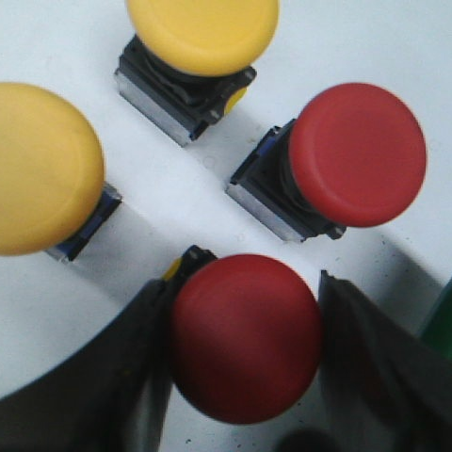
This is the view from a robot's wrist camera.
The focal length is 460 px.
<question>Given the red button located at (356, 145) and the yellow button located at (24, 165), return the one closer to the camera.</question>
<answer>The yellow button</answer>
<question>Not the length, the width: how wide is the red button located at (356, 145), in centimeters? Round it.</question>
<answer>4 cm</answer>
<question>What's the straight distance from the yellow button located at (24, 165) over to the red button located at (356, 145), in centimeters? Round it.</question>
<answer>8 cm</answer>
